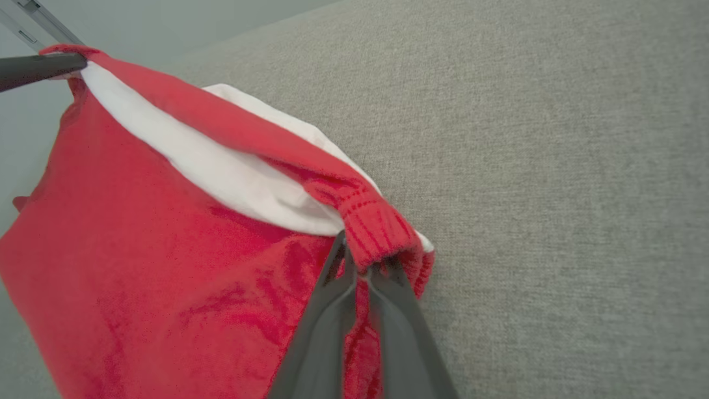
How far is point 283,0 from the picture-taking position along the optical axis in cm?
70.1

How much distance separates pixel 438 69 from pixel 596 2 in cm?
9.8

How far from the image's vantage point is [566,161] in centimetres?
14.0

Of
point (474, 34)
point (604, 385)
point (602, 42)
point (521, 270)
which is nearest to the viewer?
point (604, 385)

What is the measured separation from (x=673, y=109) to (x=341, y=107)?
0.550ft

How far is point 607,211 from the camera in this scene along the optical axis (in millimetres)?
124

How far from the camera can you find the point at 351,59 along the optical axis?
24.5 cm

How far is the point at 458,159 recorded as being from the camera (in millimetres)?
160

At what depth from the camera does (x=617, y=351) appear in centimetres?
10.2

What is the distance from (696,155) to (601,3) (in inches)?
4.57

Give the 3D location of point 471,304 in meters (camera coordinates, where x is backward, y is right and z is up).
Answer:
(-0.125, 0.046, -0.042)

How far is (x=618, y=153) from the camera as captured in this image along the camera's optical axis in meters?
0.13

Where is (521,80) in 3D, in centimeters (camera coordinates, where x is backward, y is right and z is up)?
(-17.2, 8.9, 6.3)

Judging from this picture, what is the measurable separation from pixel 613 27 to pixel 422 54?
0.10 meters

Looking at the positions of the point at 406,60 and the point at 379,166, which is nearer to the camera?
the point at 379,166

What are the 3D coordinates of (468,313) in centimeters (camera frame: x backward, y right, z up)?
(-12.4, 4.4, -4.5)

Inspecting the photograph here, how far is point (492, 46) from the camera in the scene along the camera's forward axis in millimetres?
196

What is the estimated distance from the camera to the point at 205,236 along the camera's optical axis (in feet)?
0.56

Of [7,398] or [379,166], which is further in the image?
[7,398]

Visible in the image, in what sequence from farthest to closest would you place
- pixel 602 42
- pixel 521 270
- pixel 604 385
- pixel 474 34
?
pixel 474 34 → pixel 602 42 → pixel 521 270 → pixel 604 385

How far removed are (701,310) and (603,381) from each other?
3.9 centimetres

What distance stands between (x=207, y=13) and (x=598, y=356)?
927 millimetres

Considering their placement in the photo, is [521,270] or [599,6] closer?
[521,270]
